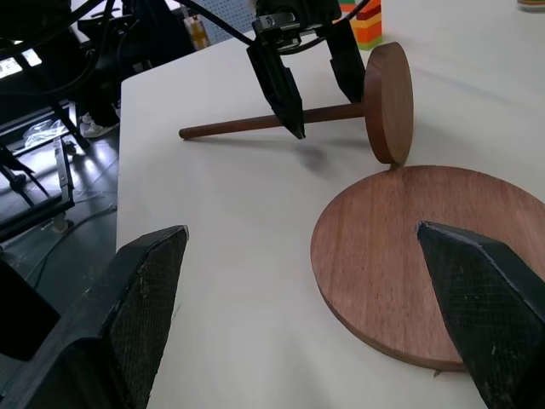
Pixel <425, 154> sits 27 cm from the camera.
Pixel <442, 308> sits 9 cm from the camera.
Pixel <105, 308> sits 6 cm from the camera.
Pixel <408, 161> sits 27 cm from the camera.
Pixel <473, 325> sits 7 cm from the camera.
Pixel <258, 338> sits 19 cm from the camera.
